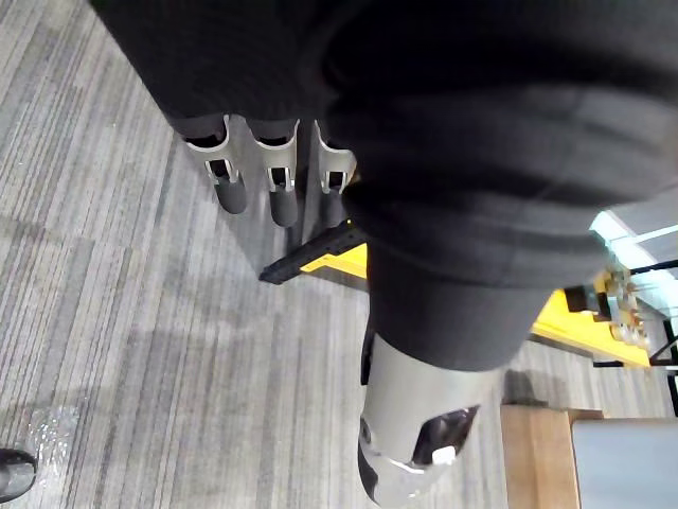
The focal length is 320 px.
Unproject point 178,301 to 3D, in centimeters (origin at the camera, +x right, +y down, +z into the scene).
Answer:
(-30.1, 6.5, 57.4)

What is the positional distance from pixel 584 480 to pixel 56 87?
5.248 ft

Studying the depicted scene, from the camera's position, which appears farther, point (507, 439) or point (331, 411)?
point (507, 439)

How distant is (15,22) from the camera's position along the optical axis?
1.734 ft

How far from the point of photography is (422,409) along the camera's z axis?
83 millimetres

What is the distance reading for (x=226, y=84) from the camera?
6.8 cm

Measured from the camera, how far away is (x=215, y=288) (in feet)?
2.014

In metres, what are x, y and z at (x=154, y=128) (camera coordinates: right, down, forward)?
(-0.373, -0.264, 0.621)

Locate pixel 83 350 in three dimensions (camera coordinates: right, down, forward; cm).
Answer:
(-40.1, 12.9, 48.8)

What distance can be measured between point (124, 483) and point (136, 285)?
0.299 meters

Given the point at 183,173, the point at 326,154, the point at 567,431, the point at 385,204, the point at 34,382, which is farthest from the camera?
the point at 567,431

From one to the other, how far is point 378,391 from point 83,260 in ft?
2.008

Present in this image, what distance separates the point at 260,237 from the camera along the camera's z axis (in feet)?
2.254

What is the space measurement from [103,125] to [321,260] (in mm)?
460

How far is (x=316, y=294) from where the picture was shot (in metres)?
0.733

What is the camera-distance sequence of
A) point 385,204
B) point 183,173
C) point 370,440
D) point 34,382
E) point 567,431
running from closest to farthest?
point 385,204 → point 370,440 → point 34,382 → point 183,173 → point 567,431

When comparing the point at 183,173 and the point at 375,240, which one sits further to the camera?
the point at 183,173

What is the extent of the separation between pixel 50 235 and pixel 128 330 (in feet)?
0.619

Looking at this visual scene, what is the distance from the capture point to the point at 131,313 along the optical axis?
533 mm

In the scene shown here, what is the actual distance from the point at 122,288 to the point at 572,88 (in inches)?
25.24

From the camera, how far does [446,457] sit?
9.6 cm

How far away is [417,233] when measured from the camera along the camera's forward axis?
2.28 inches

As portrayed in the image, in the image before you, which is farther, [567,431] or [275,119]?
[567,431]
